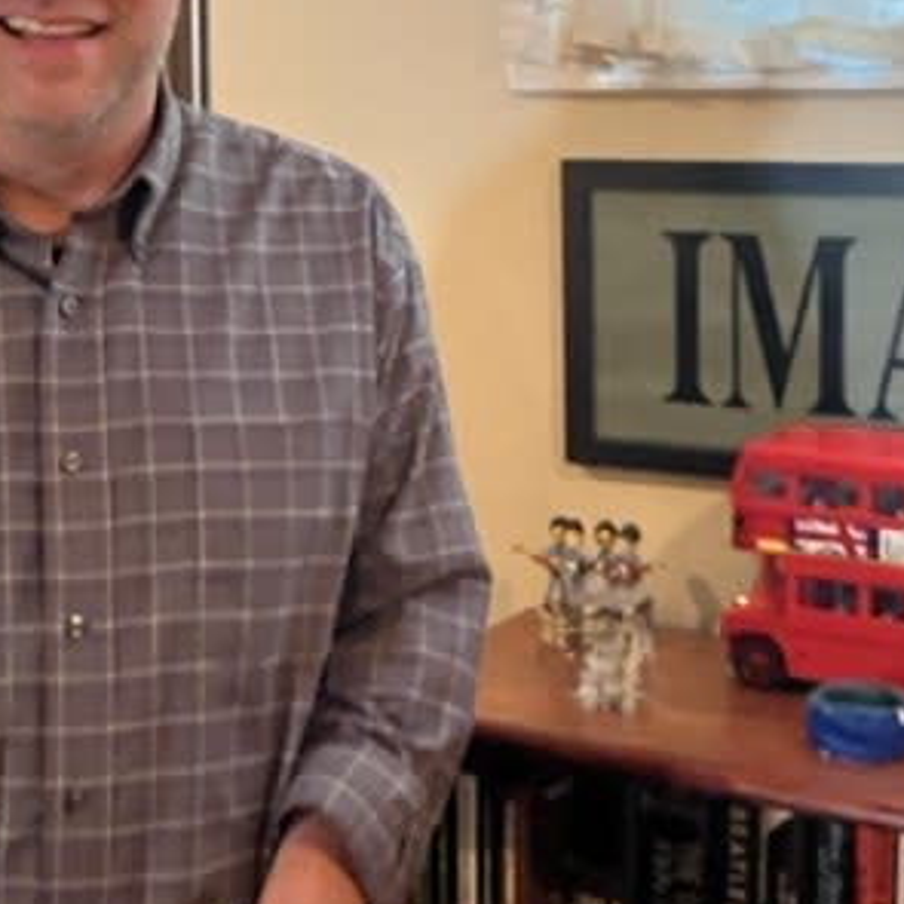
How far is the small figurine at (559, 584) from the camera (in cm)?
187.2
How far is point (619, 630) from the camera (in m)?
1.770
